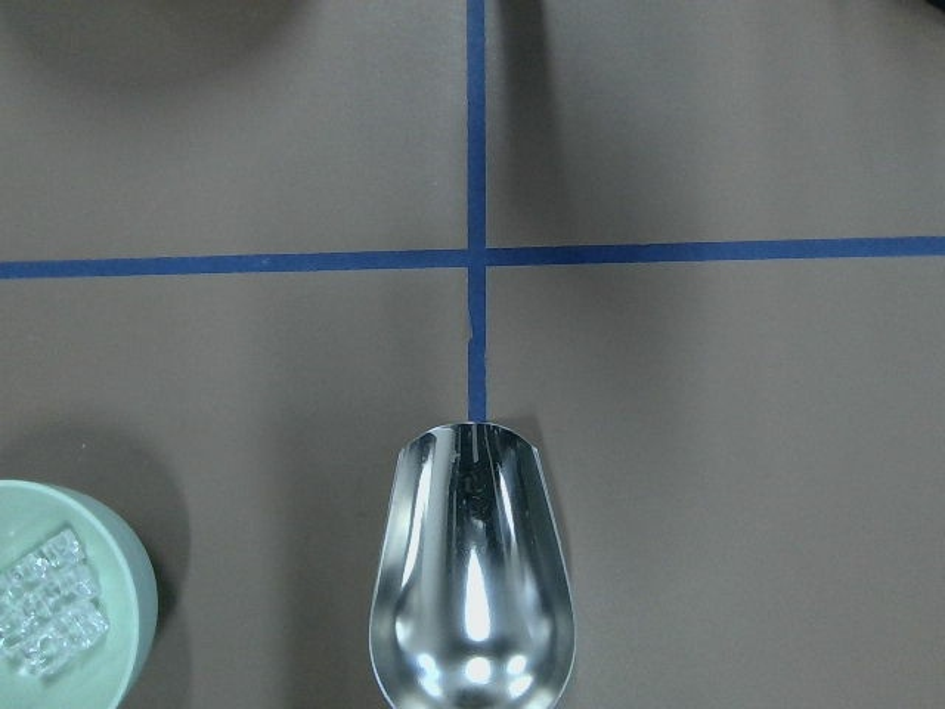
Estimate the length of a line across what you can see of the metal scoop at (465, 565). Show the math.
Actual size ≈ 9.3 cm
Opposite edges: (378, 565), (564, 565)
Size in the image = 564 - 378 = 186 px
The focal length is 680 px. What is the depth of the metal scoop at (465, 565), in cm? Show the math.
Depth = focal length × actual size / size in the image = 680 × 9.3 / 186 = 34.0 cm
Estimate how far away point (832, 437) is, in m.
0.353
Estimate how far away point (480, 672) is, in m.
0.327
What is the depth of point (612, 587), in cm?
35.7
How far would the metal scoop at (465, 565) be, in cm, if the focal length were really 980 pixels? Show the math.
Depth = focal length × actual size / size in the image = 980 × 9.3 / 186 = 49.0 cm
